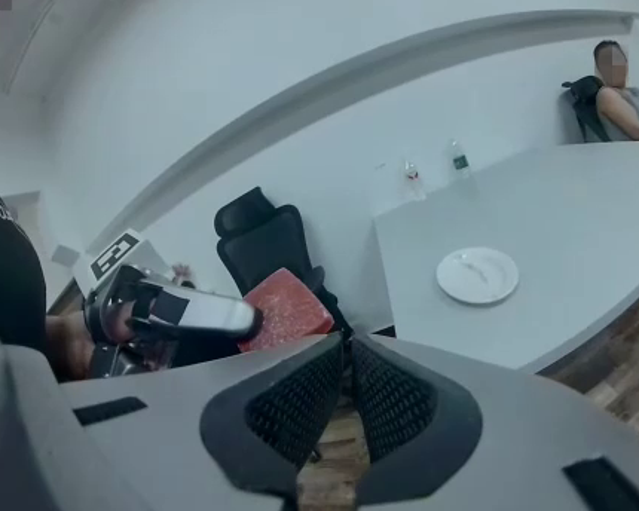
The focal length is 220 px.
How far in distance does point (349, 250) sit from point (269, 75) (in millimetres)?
954

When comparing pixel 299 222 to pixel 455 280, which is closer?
pixel 455 280

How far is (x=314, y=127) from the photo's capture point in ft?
3.287

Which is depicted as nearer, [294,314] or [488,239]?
[294,314]

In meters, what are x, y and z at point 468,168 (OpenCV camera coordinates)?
(0.739, -0.425, 0.917)

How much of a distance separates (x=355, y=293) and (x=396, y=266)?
2.634 ft

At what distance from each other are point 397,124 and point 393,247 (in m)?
0.698

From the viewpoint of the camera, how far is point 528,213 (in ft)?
1.269

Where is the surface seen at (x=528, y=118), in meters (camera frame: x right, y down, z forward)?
(1.126, -0.732, 0.776)

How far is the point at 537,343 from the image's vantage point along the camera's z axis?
173 mm

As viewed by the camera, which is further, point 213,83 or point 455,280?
point 213,83

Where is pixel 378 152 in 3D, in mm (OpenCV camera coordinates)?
(281, -505, 1000)

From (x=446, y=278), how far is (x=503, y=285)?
102mm

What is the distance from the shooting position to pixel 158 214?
132.2 cm

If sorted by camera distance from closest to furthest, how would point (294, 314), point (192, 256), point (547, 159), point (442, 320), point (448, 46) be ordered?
1. point (294, 314)
2. point (442, 320)
3. point (547, 159)
4. point (448, 46)
5. point (192, 256)

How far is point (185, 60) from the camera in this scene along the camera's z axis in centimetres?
84.5

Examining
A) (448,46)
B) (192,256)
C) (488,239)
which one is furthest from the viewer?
(192,256)

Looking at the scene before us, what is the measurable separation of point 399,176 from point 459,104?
1.639 feet

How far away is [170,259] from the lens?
1428mm

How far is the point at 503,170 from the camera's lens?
752 millimetres

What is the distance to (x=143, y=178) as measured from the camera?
1.110 meters

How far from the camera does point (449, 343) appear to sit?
0.252 meters

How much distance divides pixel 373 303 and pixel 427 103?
1144 mm
